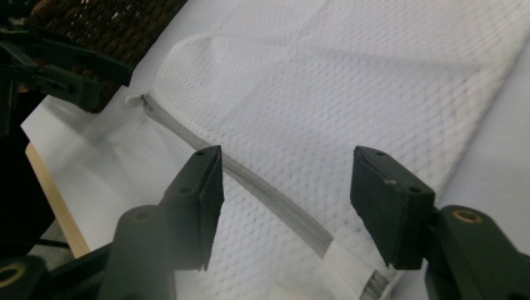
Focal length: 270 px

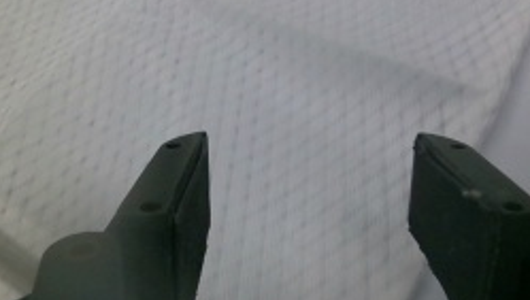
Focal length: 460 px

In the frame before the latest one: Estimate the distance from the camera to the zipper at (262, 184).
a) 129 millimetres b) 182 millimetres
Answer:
b) 182 millimetres
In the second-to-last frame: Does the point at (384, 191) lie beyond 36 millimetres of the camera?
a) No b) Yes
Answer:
b) Yes
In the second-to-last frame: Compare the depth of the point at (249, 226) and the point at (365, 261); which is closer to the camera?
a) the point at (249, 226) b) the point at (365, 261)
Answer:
b) the point at (365, 261)
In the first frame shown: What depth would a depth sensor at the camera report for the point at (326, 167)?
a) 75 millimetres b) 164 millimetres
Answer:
b) 164 millimetres
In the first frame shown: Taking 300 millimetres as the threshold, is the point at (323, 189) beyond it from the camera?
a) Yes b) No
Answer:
b) No
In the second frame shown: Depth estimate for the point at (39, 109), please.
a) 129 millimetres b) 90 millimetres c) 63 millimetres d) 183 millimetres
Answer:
d) 183 millimetres
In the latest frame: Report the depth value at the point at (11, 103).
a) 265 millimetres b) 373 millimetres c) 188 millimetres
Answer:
c) 188 millimetres
